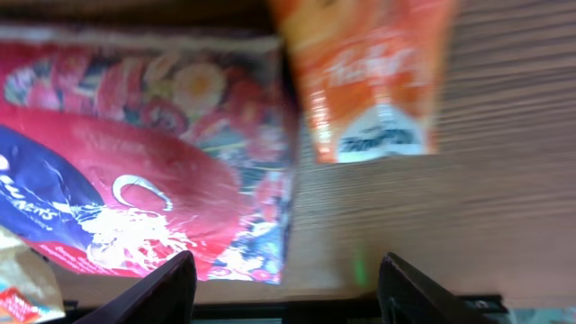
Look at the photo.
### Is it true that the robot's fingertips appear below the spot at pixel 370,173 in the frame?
yep

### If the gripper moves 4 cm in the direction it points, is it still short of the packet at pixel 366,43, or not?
nope

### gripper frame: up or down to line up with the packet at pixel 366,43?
up

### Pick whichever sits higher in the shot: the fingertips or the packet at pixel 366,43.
the packet at pixel 366,43

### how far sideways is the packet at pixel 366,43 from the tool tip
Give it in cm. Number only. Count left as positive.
-2.4

